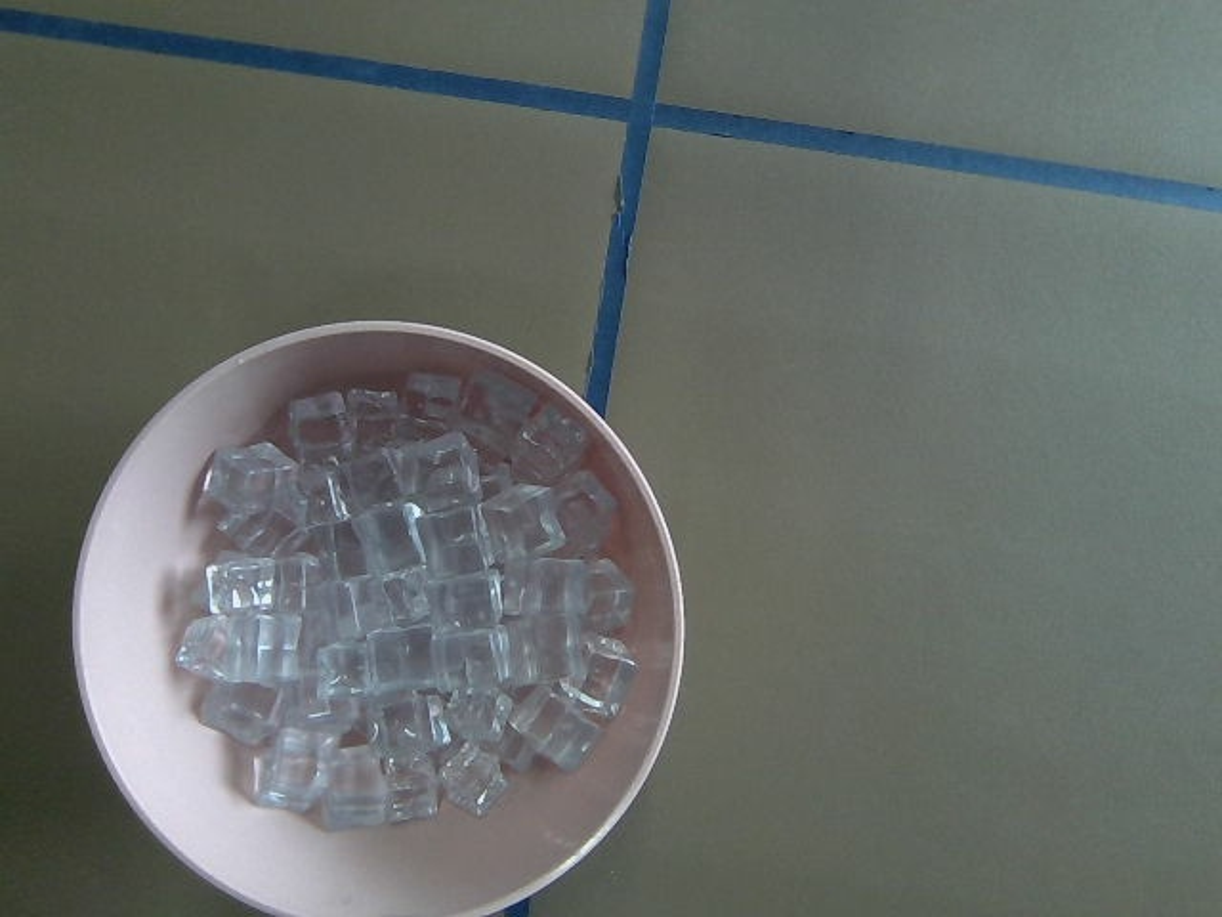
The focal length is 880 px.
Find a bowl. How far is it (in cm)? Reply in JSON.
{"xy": [451, 864], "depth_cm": 32.8}
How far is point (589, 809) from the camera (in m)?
0.317
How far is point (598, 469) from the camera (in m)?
0.325
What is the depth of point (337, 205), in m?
0.387
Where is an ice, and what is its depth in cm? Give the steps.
Position in the image: (472, 778)
Endpoints: (452, 801), (496, 757)
Size in the image = √((496 − 452)² + (801 − 757)²) = 62 px
Real size ≈ 2.6 cm
Depth = focal length × real size ÷ size in the image = 880 × 2.6 ÷ 62 = 36.9 cm
